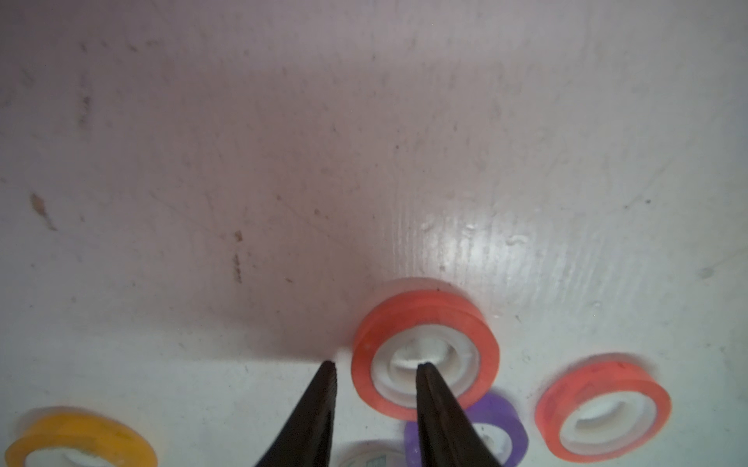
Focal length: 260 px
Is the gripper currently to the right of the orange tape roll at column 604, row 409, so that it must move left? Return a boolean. false
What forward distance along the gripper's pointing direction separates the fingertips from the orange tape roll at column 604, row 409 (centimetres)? 0.7 cm
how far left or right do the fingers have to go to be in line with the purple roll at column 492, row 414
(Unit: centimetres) right by 5.0 cm
